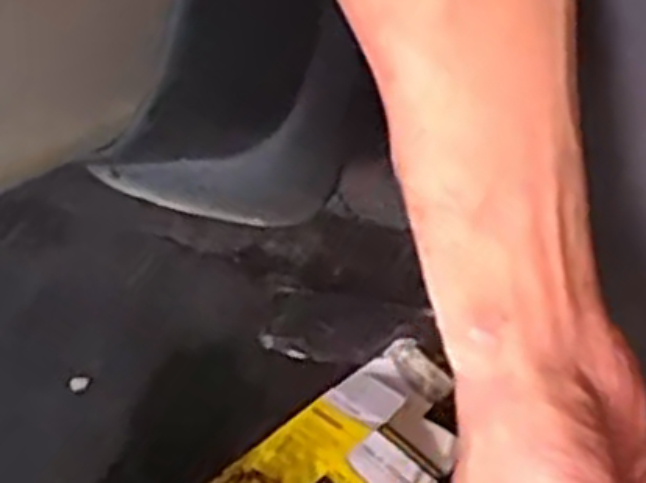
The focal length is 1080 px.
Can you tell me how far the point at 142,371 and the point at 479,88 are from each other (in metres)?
0.86

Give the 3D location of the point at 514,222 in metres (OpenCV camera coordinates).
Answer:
(0.059, -0.006, 0.331)

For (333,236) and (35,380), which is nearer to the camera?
(35,380)

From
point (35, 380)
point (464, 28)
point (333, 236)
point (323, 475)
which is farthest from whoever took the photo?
point (333, 236)

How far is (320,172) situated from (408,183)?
48.0 cm

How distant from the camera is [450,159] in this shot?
0.33m

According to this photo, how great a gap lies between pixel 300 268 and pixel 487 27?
0.90m

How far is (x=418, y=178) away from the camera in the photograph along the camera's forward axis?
1.100 feet

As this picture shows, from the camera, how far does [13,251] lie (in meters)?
1.21

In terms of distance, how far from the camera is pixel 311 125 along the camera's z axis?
777 millimetres

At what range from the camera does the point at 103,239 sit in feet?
4.04

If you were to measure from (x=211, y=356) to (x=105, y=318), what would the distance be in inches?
4.77

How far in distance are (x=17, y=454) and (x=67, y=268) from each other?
0.22 m

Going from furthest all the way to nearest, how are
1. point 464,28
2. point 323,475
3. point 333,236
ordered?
point 333,236 → point 323,475 → point 464,28

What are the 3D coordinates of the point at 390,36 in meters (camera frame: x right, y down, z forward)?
(0.021, -0.063, 0.329)

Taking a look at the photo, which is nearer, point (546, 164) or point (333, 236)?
point (546, 164)

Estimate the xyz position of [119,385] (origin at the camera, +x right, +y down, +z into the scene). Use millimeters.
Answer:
(-206, 147, 1122)

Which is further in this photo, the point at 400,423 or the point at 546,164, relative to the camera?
the point at 400,423

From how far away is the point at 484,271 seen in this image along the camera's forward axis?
0.33 meters

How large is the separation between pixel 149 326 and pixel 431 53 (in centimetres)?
88.1

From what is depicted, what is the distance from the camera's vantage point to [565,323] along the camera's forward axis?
1.098 feet

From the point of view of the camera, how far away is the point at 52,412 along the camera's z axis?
109.7 cm

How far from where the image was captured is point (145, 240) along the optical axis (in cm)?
123.5
